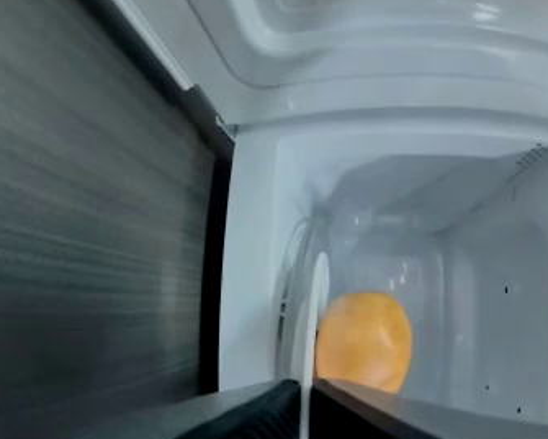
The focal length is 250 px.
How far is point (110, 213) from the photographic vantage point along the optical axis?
3.84 inches

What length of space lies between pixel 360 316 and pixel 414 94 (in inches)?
4.78

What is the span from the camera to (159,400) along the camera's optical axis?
0.102 metres

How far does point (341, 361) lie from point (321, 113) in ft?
0.457

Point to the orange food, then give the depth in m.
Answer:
[363,338], 0.117 m

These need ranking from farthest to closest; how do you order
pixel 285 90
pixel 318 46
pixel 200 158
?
pixel 200 158, pixel 285 90, pixel 318 46

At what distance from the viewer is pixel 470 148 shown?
0.416ft

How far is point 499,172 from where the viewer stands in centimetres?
14.2

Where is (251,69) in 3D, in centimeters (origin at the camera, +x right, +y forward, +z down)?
(-1.2, 11.5, -7.3)

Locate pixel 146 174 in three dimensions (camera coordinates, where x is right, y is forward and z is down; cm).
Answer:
(-6.3, 11.8, -2.3)

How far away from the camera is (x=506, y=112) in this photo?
99 millimetres

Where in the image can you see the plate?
[314,325]

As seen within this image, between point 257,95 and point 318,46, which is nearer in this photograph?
point 318,46

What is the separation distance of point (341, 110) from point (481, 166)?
0.367ft

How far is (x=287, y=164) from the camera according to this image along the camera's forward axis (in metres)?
0.164

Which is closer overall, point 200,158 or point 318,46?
point 318,46

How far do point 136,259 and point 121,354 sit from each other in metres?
0.043

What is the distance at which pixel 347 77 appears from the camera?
11.2 centimetres

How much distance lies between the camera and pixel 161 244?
0.124m
